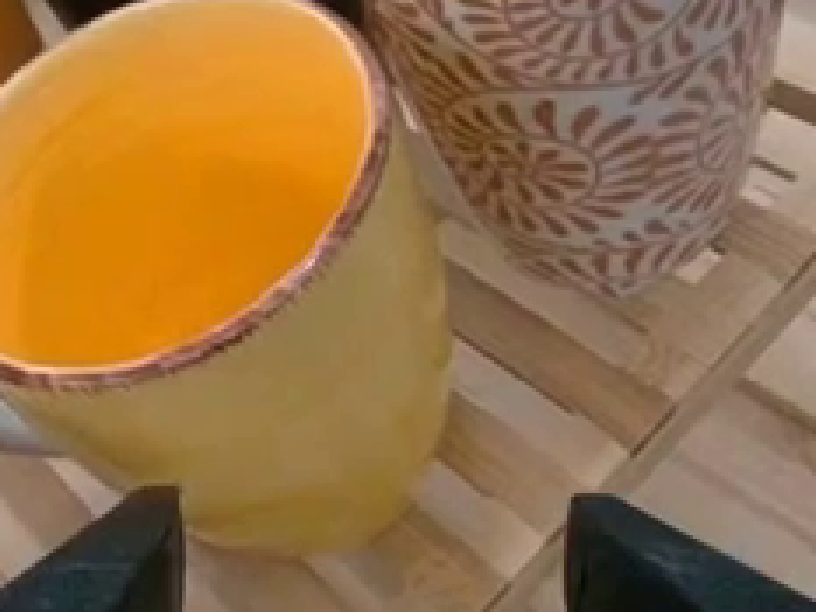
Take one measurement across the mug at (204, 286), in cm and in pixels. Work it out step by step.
Real size ≈ 8.6 cm
Opposite edges: (94, 471), (356, 32)
Apparent size = √((356 - 94)² + (471 - 32)²) = 511 px
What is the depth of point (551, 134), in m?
0.219
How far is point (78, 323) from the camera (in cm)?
22.9
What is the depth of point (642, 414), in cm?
26.0
